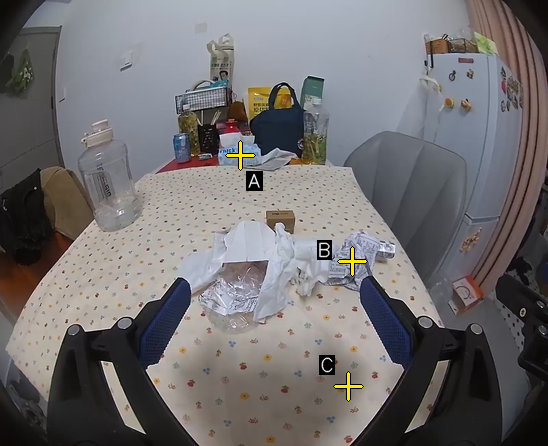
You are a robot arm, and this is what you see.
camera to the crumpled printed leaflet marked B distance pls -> I'd say 237 mm.
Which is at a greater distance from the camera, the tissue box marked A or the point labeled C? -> Probably the tissue box marked A.
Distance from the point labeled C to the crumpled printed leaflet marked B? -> 145 mm or so.
